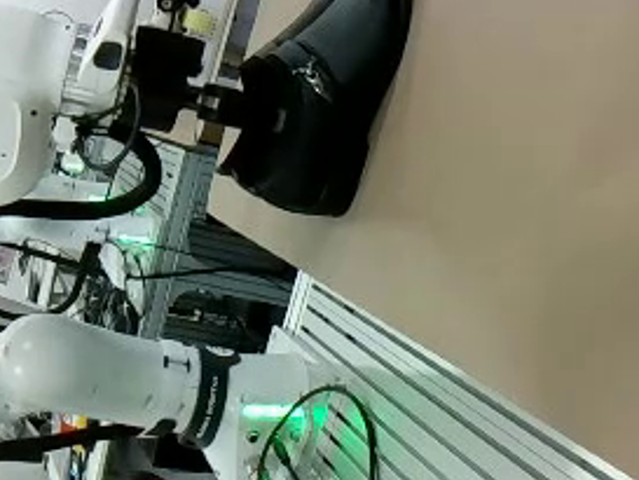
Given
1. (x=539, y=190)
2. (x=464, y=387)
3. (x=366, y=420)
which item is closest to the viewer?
(x=539, y=190)

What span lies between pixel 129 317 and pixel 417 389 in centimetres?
145.9

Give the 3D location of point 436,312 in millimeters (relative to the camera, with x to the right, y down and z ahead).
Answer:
(83, 51, 594)

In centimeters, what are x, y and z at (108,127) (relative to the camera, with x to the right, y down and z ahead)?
(-19.1, -10.3, 74.8)

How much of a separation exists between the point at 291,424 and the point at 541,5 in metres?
0.634

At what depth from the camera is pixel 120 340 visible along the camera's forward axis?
39.29 inches

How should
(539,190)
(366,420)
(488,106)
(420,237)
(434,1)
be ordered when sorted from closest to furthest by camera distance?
(539,190), (488,106), (420,237), (434,1), (366,420)

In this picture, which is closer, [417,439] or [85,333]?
[417,439]

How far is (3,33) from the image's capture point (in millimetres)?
686

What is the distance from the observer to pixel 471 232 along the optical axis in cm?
57.6

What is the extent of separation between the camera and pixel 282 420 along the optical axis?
1.021 meters

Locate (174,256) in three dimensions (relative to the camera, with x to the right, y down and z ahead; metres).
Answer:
(-0.374, 0.040, 2.157)

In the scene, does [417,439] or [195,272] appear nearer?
[417,439]

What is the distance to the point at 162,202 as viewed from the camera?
2.186 metres

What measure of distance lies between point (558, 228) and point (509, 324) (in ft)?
0.227

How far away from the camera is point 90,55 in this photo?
68.9 cm

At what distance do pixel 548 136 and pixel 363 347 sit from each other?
0.496 m

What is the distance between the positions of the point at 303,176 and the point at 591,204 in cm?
31.8

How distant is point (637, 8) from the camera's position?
0.462 meters

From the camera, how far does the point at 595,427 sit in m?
0.425

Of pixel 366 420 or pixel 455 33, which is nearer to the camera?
pixel 455 33

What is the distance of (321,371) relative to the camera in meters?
1.050

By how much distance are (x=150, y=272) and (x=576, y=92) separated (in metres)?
1.740
